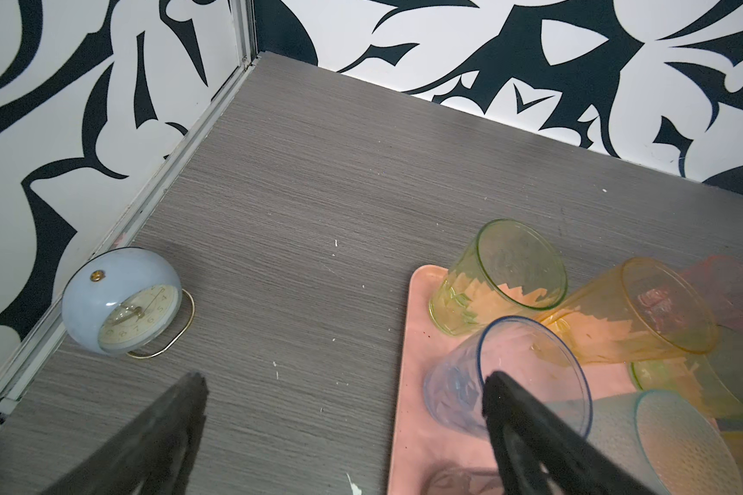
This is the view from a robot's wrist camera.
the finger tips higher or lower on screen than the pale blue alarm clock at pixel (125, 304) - Lower.
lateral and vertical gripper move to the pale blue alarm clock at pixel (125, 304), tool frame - 18.3 centimeters to the left and 8.0 centimeters down.
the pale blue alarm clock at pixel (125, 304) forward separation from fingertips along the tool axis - 13.6 centimeters.
